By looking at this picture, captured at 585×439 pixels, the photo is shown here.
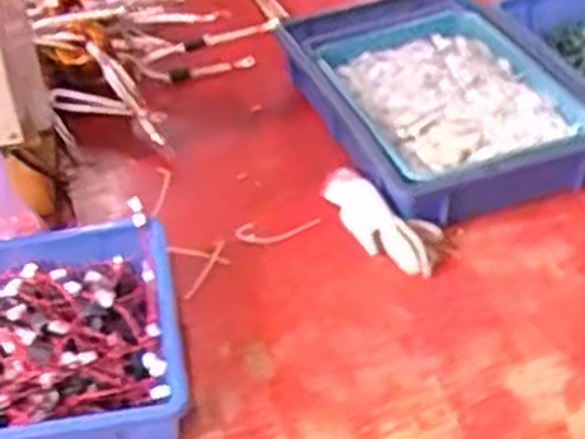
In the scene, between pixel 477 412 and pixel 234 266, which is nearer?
pixel 477 412

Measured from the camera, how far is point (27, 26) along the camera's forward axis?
1356 millimetres

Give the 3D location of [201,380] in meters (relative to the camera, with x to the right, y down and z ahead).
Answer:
(-0.094, 0.166, 0.976)

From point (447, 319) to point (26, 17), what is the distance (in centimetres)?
75.7

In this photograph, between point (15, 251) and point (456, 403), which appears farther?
point (15, 251)

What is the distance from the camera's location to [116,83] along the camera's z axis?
134.3cm

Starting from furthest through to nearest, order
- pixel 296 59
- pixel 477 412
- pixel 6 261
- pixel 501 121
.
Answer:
pixel 296 59, pixel 501 121, pixel 6 261, pixel 477 412

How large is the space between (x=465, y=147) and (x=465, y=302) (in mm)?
219

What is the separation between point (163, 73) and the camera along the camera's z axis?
1.426 m

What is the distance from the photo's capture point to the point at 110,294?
39.71 inches

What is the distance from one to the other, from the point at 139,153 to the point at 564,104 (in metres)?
0.555

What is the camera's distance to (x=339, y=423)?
926 millimetres

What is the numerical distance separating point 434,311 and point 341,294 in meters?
0.103

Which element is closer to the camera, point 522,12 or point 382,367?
point 382,367

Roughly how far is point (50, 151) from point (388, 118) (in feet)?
1.544

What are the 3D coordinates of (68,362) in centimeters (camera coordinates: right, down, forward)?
(-21.9, 14.0, 91.9)

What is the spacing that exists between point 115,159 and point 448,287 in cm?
50.1

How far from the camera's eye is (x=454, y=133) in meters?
1.183

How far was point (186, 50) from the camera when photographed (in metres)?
1.410

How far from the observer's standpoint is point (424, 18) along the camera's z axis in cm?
140.6

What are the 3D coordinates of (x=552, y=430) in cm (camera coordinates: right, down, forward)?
(24.3, 19.8, 91.5)

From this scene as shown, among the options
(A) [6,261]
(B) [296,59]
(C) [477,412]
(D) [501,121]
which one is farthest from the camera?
(B) [296,59]

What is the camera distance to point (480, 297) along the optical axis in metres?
1.051
